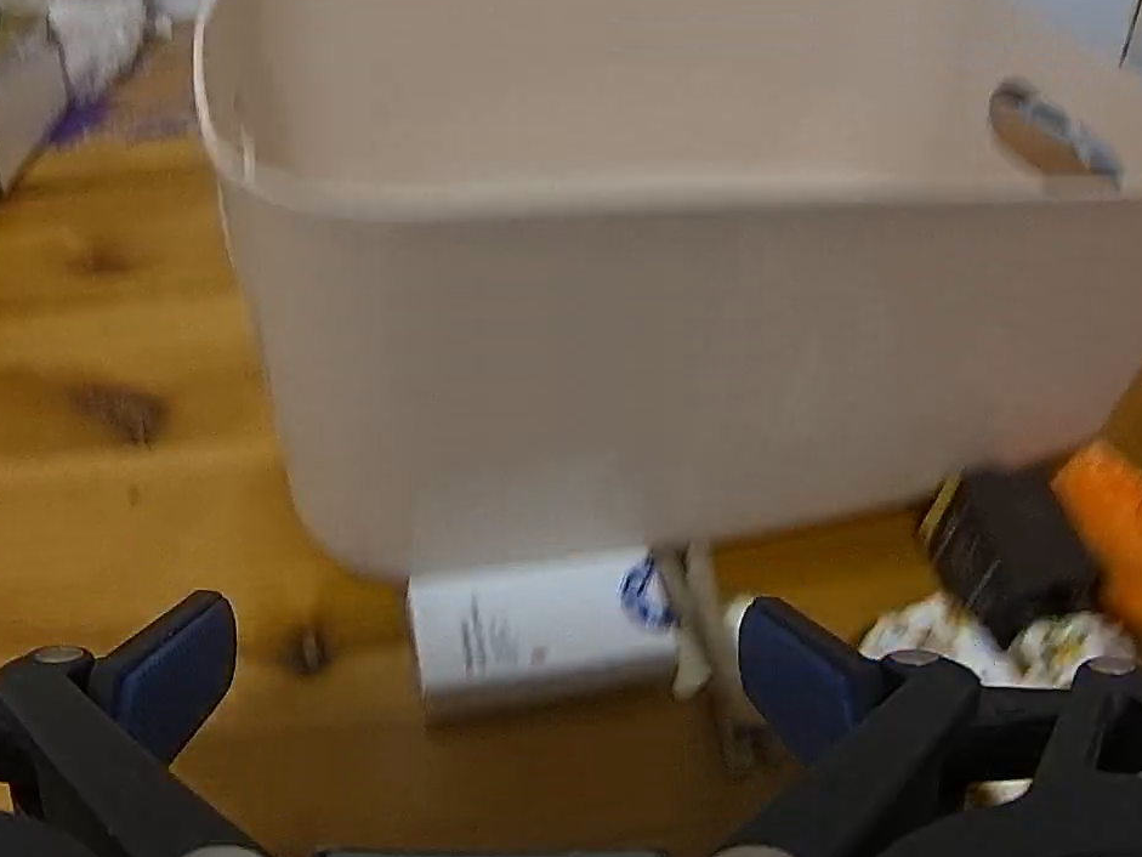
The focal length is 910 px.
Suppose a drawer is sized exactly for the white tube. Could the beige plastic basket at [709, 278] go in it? No
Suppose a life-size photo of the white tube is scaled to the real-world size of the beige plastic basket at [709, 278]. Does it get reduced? No
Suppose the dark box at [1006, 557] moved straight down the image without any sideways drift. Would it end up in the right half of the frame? Yes
